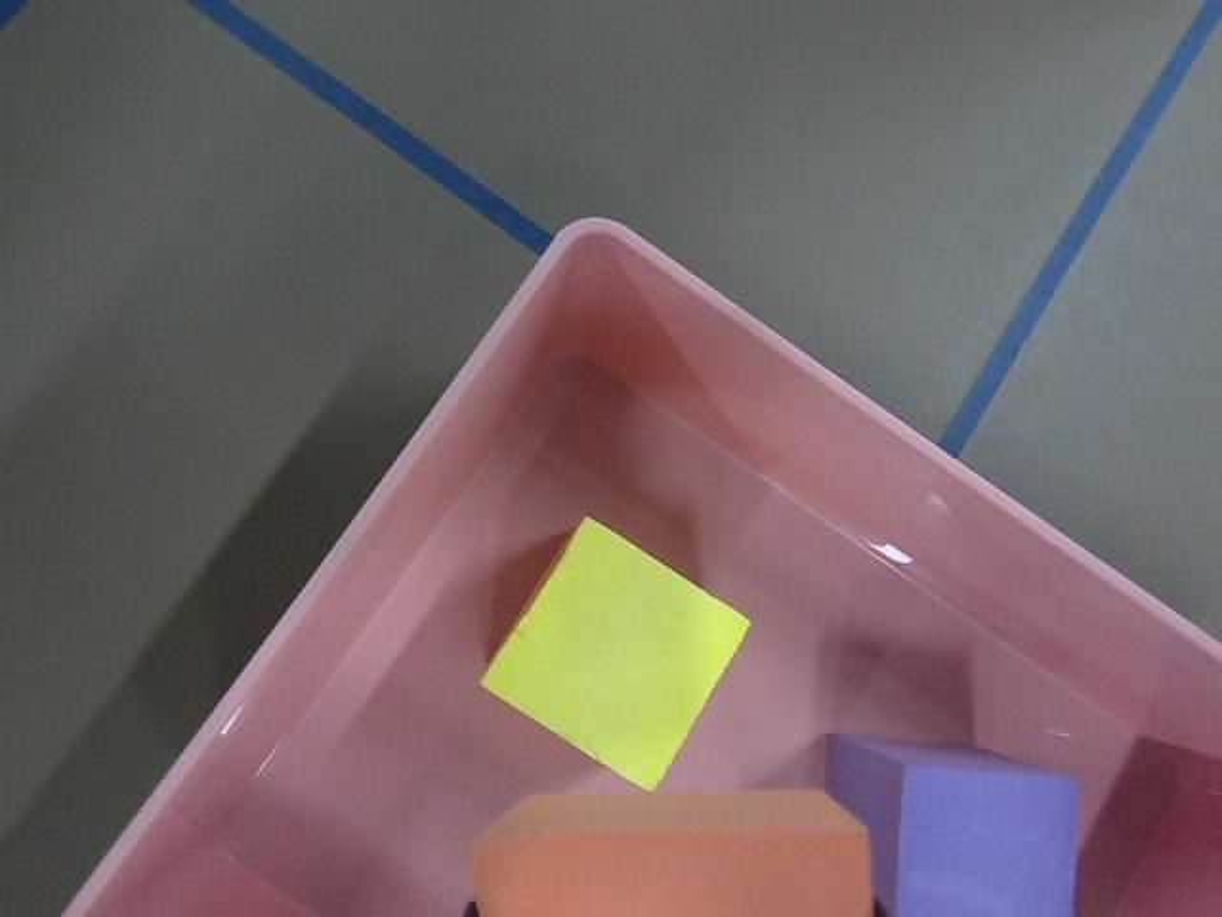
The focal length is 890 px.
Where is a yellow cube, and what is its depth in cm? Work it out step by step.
Position in the image: (617, 652)
Opposite edges: (529, 598), (703, 709)
Size in pixels = √((703 − 529)² + (709 − 598)²) = 206 px
Real size ≈ 6.4 cm
Distance = focal length × real size ÷ size in pixels = 890 × 6.4 ÷ 206 = 27.7 cm
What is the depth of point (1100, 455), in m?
0.367
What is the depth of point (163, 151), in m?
0.337
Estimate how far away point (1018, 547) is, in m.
0.268
